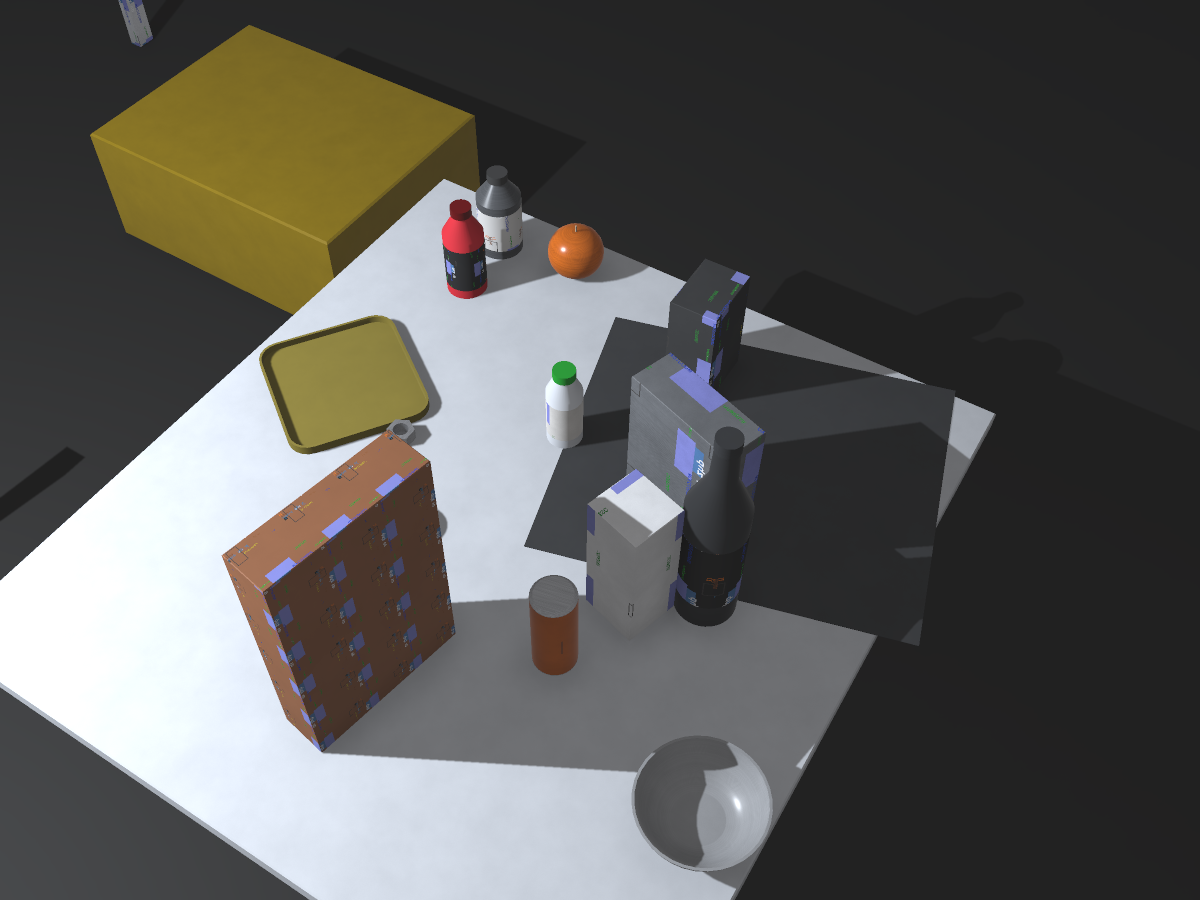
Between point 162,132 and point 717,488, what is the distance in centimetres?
179.3

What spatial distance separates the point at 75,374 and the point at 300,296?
0.477 m

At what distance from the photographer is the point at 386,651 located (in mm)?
1310

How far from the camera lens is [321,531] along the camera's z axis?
111.3 cm

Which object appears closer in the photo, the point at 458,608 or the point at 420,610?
the point at 420,610

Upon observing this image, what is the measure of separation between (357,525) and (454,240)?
0.662 metres

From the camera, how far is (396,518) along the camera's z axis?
117.7 cm

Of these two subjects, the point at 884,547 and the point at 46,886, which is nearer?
the point at 884,547

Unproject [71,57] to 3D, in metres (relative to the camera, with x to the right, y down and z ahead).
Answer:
(-1.373, -1.020, 3.176)

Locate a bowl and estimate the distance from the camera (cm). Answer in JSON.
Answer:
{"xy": [702, 803], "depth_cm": 129.0}

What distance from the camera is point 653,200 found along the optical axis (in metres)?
2.855

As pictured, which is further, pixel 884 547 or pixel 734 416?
pixel 884 547

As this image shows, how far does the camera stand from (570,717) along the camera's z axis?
1.354 m

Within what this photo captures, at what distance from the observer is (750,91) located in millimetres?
3132

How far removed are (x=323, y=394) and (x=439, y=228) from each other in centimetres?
36.5

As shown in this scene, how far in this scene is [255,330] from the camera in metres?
2.569

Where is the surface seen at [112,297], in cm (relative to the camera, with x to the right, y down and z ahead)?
(-104.6, -32.7, 262.3)

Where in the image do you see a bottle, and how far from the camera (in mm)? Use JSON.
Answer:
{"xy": [464, 252], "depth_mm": 1697}

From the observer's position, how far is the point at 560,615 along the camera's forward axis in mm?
1285
